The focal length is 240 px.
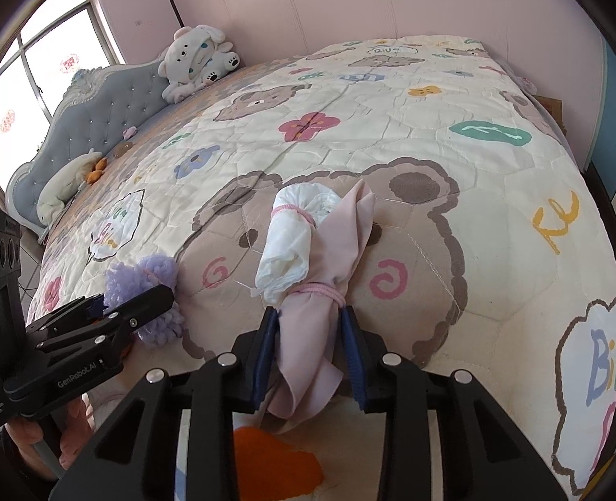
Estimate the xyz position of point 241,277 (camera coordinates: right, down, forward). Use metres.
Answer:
(-0.044, 0.018, 0.157)

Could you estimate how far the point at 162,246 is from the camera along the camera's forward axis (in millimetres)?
212

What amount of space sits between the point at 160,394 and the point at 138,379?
122 millimetres

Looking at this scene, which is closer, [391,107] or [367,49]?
[391,107]

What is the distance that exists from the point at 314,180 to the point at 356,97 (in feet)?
0.793

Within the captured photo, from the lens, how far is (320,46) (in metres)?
1.122

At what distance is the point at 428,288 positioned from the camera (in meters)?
0.117

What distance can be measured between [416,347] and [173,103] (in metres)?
2.095

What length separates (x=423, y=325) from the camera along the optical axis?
10.7cm

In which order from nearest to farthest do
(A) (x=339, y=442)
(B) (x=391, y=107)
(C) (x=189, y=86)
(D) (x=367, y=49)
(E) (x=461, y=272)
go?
(A) (x=339, y=442)
(E) (x=461, y=272)
(B) (x=391, y=107)
(D) (x=367, y=49)
(C) (x=189, y=86)

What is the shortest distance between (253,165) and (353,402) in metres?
0.246

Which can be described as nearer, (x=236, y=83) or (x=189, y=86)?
(x=236, y=83)

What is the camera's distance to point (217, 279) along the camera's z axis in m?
0.162

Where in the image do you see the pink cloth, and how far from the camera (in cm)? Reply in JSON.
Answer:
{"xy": [309, 343], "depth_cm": 9.7}

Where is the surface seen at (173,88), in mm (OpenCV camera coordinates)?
(-1041, -1250, 1359)

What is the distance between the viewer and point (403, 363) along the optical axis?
0.235 feet

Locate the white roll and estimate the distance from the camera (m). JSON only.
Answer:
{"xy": [287, 248], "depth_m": 0.114}

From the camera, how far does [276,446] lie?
0.078 metres

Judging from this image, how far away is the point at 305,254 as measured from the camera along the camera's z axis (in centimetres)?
11.3
